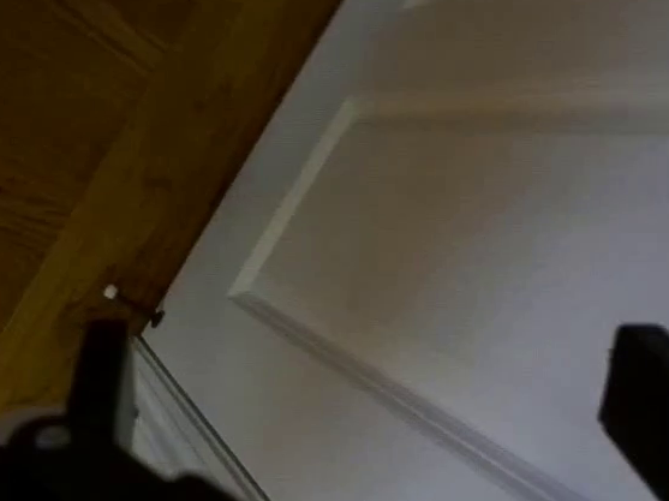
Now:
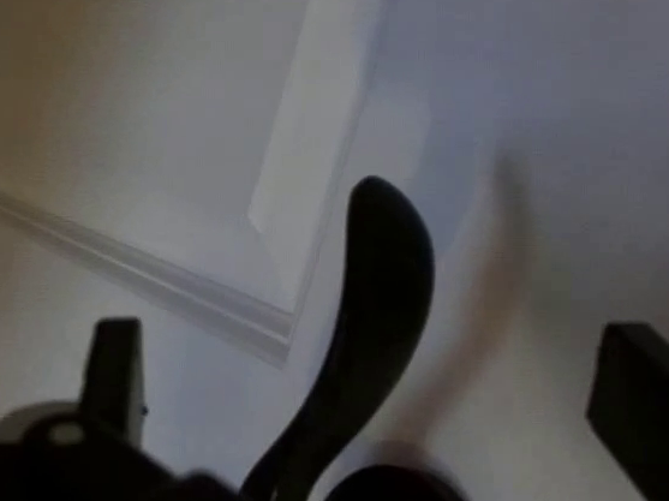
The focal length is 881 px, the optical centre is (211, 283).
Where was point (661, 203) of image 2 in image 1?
out of view
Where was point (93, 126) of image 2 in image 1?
[447, 314]
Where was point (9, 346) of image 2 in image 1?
[319, 476]
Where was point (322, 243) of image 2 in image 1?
out of view
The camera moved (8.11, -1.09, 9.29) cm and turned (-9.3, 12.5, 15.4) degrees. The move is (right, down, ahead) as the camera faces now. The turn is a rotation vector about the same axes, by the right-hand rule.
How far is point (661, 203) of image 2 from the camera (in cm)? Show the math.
Same point in image 1: out of view, so can't triangulate
Estimated depth ≈ 21.0 cm
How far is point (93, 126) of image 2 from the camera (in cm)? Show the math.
Same point in image 1: (447, 314)
Lens distortion: small
Corrected for the turn = (447, 314) rotated by (9.3, -12.5, -15.4) degrees = (234, 136)
Disparity in x = 234 - 93 = 141 px
Pixels from centre = 234 - 211 = 23 px
Depth = (focal length * move right - pixels from centre * move ahead) / disparity = (881 * 8.11 - 23 * 9.29) / 141 = (7144.91 - 213.67) / 141 = 6931.24 / 141 = 49.2 cm
